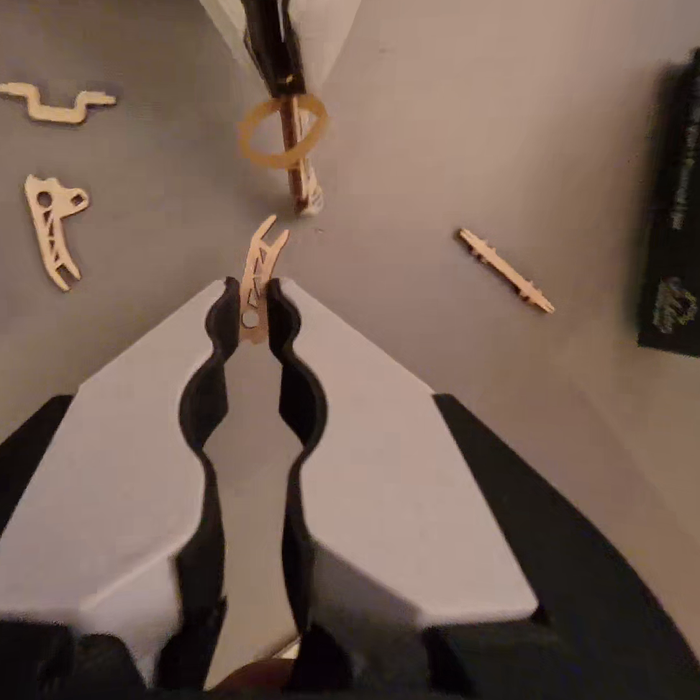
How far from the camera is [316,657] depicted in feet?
0.674

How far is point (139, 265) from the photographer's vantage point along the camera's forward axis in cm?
17.4

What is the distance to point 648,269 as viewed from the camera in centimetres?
21.4

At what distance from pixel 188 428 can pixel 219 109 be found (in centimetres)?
12.1

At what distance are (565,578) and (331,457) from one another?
3.2 centimetres

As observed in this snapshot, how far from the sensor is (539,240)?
205mm

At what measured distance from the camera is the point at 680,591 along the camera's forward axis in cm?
24.2

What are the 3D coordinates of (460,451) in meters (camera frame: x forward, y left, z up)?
(0.089, -0.015, -0.015)

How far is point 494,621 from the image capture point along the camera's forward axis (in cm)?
6.7

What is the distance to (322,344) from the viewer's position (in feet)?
0.352

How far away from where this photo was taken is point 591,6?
7.67 inches

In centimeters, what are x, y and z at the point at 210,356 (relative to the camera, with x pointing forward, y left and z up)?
(10.0, 2.5, -0.1)

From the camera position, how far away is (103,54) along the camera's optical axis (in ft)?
0.526

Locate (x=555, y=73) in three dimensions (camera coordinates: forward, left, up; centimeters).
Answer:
(19.6, -6.2, 8.8)
